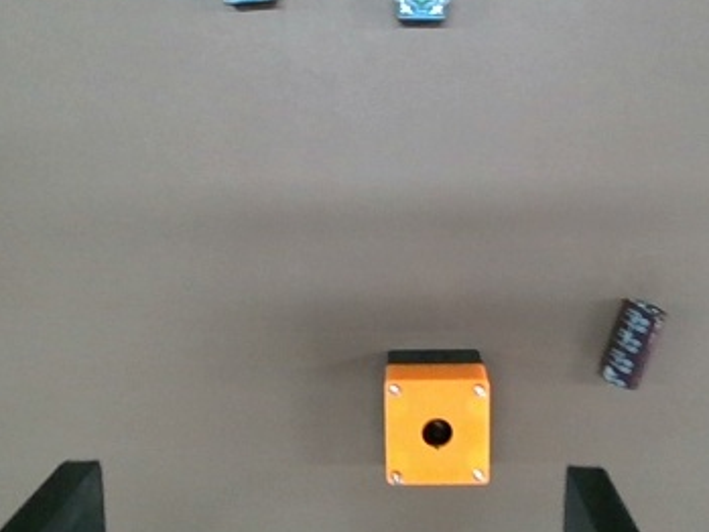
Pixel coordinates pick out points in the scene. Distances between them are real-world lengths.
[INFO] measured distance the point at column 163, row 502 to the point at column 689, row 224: 47 centimetres
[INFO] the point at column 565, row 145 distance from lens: 57 centimetres
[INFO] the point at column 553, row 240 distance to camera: 59 centimetres
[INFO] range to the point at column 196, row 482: 65 centimetres
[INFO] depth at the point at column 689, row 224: 58 centimetres
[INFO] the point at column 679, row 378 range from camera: 61 centimetres
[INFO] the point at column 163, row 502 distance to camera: 66 centimetres
